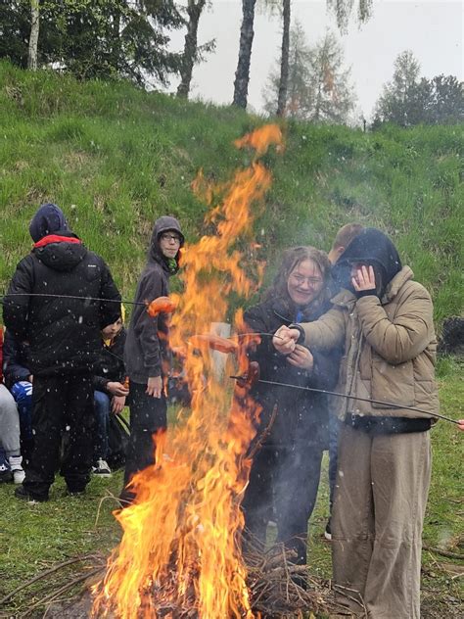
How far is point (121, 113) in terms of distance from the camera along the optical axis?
1338 cm

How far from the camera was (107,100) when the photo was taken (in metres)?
13.4

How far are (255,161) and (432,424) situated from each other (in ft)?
34.8

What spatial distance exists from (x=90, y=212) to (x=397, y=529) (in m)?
8.34

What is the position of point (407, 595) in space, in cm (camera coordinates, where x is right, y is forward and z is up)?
(88, 318, -142)

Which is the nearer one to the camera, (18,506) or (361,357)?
(361,357)

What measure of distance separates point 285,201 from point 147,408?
8252 mm

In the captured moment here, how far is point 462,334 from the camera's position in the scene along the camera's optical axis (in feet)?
36.5

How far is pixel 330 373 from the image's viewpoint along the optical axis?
3684 millimetres

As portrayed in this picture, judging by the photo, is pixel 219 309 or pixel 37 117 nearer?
pixel 219 309

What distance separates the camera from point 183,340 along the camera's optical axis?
15.7ft

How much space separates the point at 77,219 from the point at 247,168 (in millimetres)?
4221

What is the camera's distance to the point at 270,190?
12.5 metres

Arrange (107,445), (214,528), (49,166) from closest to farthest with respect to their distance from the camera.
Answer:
(214,528), (107,445), (49,166)

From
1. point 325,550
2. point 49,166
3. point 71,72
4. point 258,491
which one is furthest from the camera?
point 71,72

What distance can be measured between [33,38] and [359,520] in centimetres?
1369

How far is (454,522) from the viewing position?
5105 millimetres

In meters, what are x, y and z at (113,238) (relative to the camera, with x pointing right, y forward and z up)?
(-1.93, 10.36, 1.15)

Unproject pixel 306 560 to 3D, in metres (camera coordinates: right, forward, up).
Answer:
(0.48, 4.07, -1.60)

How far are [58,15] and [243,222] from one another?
280 inches

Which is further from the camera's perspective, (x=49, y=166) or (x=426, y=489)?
(x=49, y=166)

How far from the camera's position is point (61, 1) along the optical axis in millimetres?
14094

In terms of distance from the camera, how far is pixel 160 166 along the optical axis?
12031 mm
